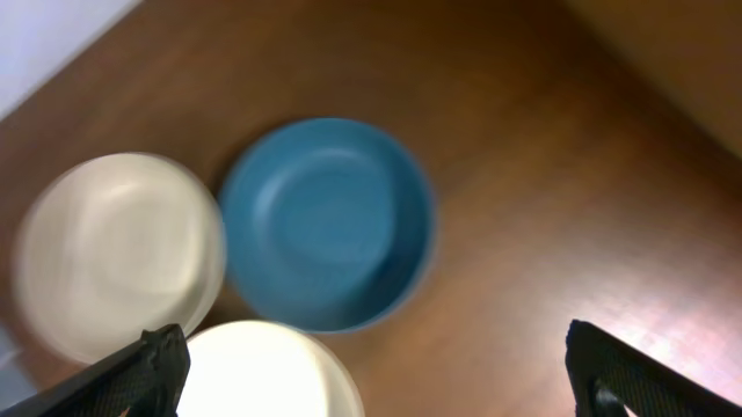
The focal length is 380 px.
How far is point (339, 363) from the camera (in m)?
0.381
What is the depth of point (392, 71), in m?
0.421
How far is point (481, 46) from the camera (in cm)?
41.8
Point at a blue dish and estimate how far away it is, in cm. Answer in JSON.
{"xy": [326, 198], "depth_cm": 40.1}
